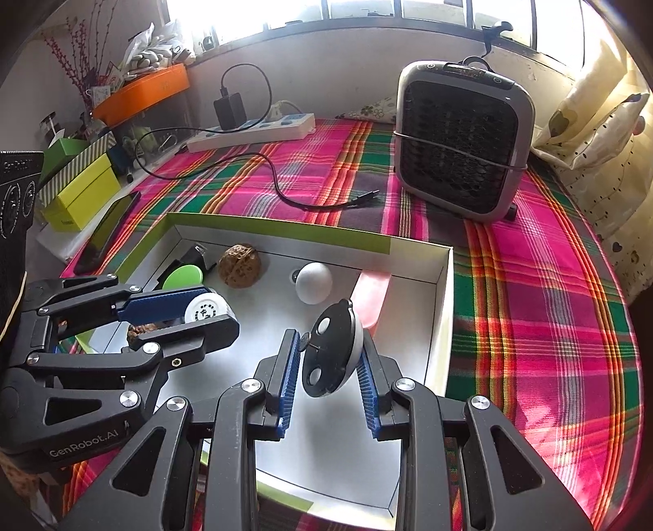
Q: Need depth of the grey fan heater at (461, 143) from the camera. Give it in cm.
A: ~15.3 cm
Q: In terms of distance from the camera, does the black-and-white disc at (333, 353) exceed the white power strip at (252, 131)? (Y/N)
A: N
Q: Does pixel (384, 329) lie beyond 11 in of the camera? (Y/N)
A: N
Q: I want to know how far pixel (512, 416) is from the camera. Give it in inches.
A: ~3.8 in
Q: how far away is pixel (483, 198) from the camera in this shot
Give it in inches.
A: ~6.5 in
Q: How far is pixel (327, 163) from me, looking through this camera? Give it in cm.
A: ~28.5 cm
